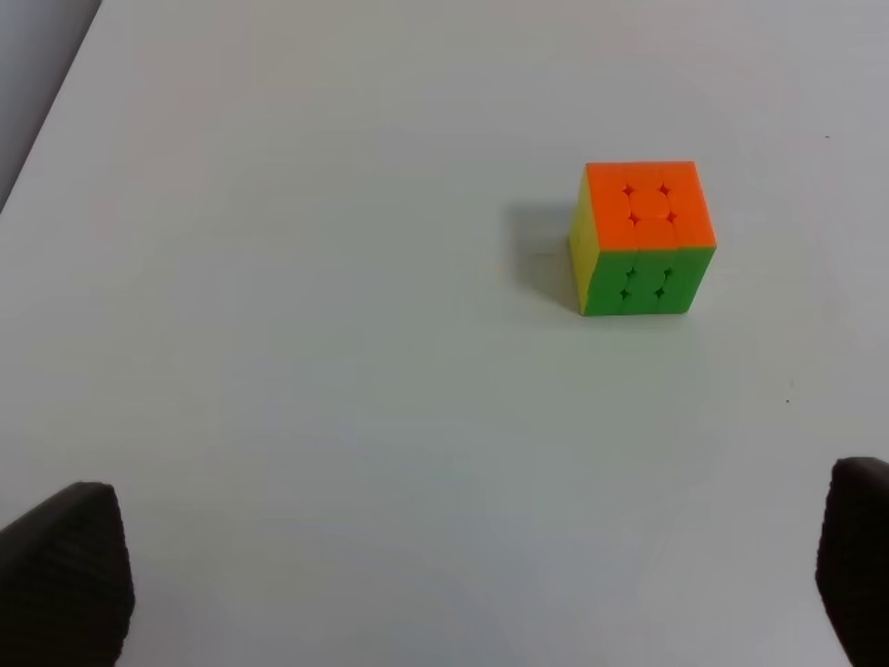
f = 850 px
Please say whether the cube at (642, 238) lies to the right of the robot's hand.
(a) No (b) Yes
b
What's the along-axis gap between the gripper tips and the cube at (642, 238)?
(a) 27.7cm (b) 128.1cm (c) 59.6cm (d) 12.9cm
a
